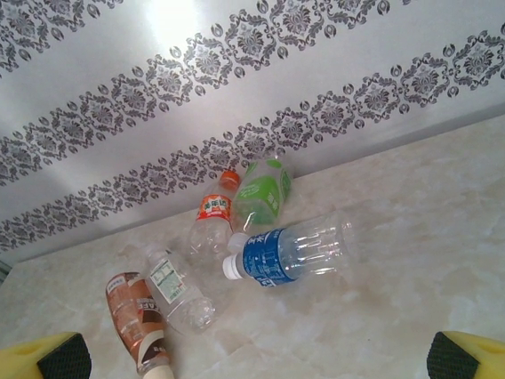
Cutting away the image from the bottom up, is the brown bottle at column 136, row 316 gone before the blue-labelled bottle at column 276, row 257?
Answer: Yes
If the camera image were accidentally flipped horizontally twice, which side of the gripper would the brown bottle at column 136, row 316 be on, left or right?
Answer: Left
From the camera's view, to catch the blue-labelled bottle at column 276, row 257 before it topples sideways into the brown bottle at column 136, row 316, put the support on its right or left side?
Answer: Left
